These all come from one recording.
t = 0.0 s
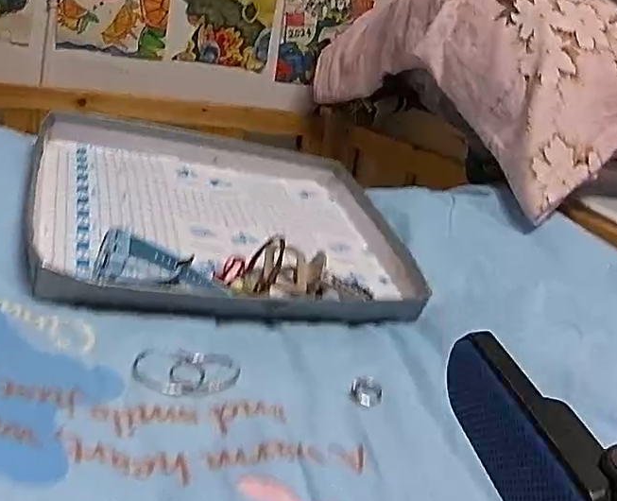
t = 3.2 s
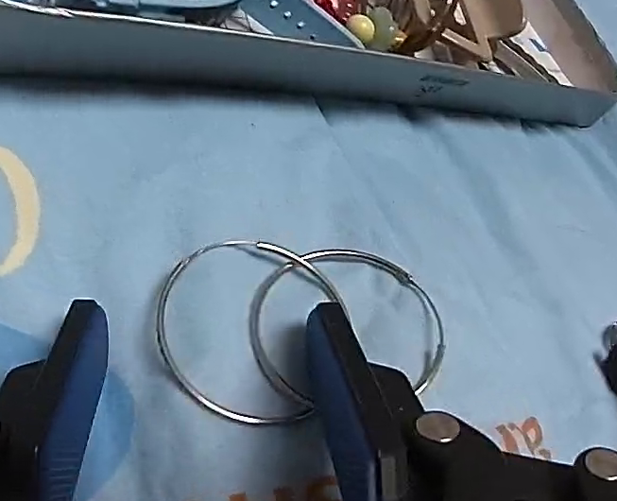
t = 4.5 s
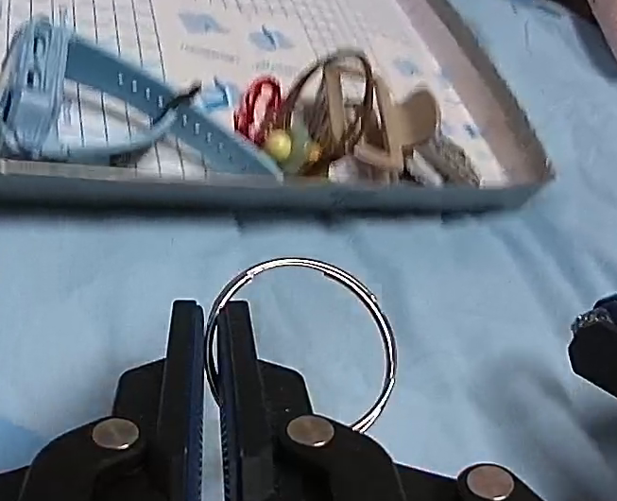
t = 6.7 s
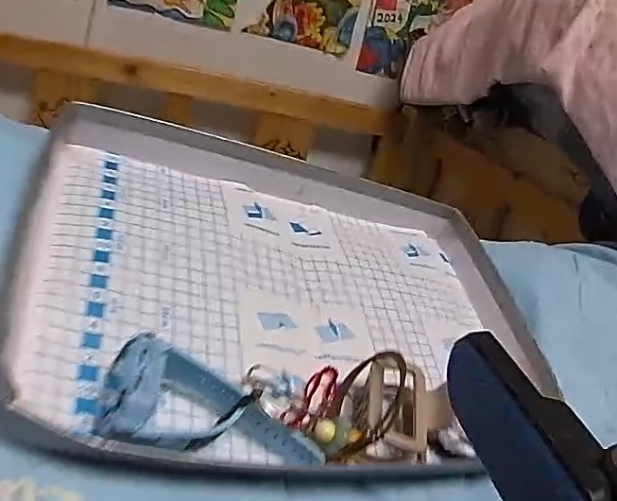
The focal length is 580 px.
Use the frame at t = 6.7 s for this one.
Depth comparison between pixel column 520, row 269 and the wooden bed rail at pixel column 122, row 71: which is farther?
wooden bed rail at pixel column 122, row 71
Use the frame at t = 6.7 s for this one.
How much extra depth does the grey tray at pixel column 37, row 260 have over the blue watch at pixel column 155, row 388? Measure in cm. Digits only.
6
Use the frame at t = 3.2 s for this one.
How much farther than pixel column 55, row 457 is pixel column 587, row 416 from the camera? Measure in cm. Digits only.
6
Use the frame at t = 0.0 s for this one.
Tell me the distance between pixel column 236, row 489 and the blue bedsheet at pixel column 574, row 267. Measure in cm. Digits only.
50
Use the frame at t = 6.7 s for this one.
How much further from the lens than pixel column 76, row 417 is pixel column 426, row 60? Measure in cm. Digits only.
85
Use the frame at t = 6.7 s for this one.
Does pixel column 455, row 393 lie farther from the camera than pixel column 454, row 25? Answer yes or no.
No
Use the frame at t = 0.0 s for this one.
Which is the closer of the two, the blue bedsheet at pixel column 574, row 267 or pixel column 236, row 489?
pixel column 236, row 489
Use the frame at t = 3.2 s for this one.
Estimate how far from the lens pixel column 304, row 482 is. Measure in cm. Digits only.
10
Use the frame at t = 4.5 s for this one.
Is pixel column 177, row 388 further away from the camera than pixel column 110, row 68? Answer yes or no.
No
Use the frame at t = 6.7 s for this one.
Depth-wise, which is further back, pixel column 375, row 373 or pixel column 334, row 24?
pixel column 334, row 24
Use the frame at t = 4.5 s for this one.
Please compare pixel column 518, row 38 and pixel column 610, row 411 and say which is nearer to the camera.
pixel column 610, row 411
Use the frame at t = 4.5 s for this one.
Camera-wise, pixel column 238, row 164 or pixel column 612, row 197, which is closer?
pixel column 238, row 164
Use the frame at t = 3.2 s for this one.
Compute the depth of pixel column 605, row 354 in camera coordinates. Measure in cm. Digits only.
16
